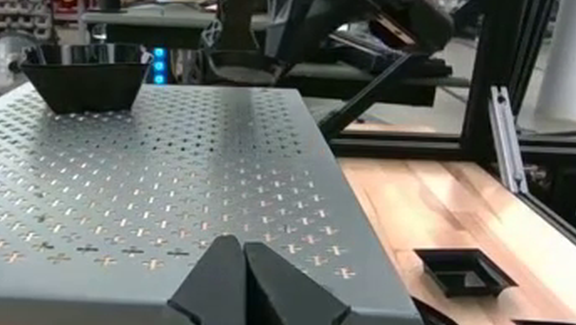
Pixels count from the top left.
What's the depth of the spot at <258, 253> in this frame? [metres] Roughly 0.098 m.
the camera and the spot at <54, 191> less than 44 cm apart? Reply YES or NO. YES.
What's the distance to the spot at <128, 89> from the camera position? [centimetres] Roughly 33.8 cm.
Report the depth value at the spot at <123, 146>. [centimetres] Roughly 27.4 cm.
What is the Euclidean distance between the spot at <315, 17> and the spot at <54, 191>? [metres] Roughly 0.227 m.
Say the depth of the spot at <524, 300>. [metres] Roughly 0.499 m.
